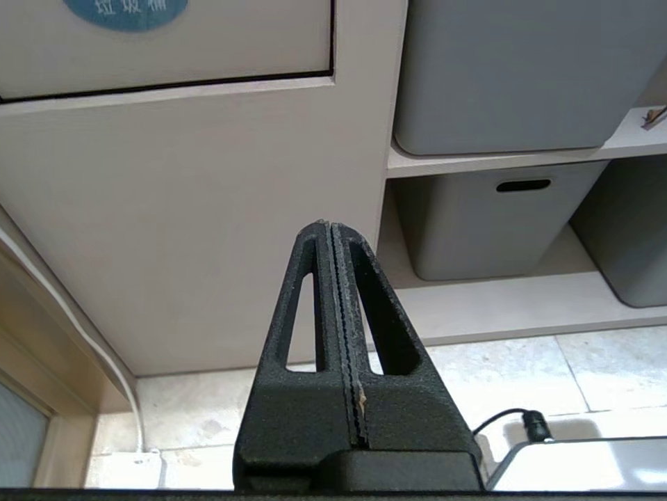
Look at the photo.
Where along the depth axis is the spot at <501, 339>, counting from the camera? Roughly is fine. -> roughly 34in
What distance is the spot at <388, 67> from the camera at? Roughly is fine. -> roughly 15in
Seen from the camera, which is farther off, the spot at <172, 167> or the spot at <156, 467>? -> the spot at <156, 467>
